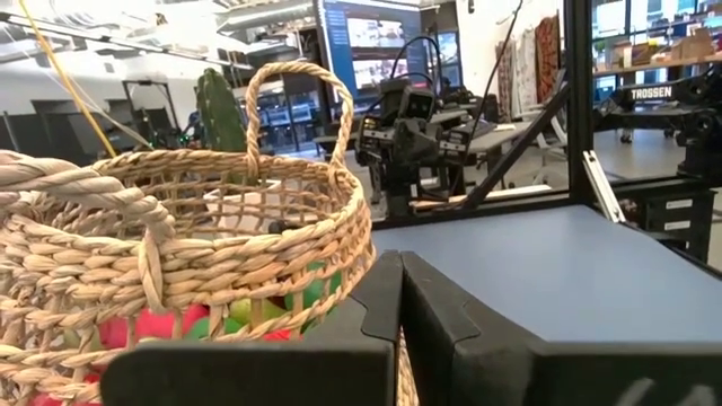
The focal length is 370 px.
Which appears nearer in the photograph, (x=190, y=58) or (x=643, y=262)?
(x=643, y=262)

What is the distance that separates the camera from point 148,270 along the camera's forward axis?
0.565ft

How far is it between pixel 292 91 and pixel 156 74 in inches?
79.08

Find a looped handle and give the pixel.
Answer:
[296,70]

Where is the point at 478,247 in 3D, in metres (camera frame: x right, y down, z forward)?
(0.188, 0.067, 0.598)

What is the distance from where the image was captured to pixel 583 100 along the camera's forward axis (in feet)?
2.227

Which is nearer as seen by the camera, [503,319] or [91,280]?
[503,319]

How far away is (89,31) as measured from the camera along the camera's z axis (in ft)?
14.898

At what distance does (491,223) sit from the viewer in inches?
27.30

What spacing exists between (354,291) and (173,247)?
0.134 metres

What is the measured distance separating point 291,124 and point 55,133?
2.760 m

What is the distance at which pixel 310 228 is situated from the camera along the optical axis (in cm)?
20.7

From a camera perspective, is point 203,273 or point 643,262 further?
point 643,262

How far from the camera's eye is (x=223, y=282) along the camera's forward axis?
0.182 meters

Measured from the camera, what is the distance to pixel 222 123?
2.124 ft

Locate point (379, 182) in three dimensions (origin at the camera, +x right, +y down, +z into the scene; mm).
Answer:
(32, -50, 756)

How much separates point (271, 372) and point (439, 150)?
591mm

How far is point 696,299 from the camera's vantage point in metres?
0.381
